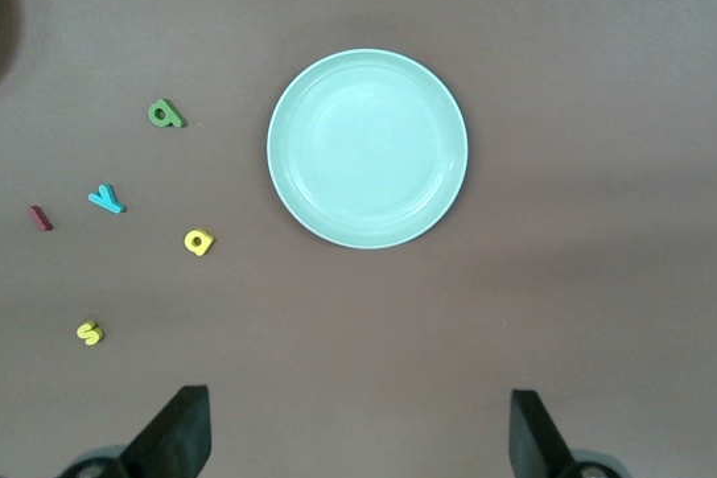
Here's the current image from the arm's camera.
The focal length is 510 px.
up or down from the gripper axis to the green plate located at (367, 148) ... up
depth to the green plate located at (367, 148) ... 52.5 centimetres
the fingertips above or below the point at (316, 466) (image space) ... above
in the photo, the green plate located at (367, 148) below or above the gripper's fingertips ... above
